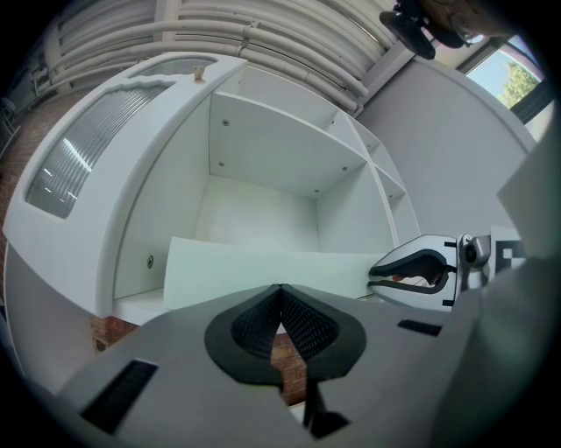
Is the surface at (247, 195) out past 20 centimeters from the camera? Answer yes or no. yes
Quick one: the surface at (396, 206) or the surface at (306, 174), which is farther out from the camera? the surface at (396, 206)
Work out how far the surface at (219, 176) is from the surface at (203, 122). about 19.8 centimeters
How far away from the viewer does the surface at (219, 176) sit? about 37.4 centimeters
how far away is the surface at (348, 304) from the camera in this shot about 6.6 centimeters
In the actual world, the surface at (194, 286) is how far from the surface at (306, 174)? about 36.8 centimeters
